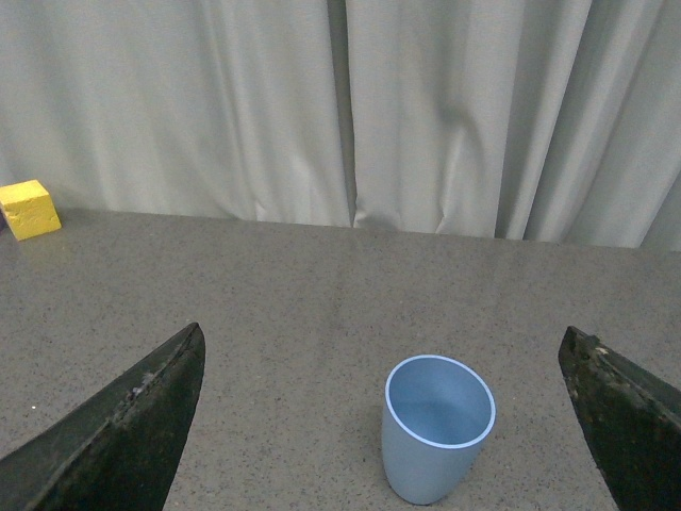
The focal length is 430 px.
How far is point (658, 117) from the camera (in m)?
0.606
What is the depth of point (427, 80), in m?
0.583
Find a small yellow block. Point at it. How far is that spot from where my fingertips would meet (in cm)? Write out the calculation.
Where the fingertips would meet: at (377, 351), depth ≈ 10.2 cm
Small yellow block: at (28, 209), depth ≈ 61.0 cm
Forward = object depth − fingertip depth = 61.0 − 10.2 = 50.8 cm
Right of the fingertips ≈ -46.1 cm
Down from the fingertips ≈ -9.7 cm
Straight-line distance = √(forward² + right² + down²) = √(50.8² + (-46.1)² + (-9.7)²) = 69.3 cm
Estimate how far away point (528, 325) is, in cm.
53.2
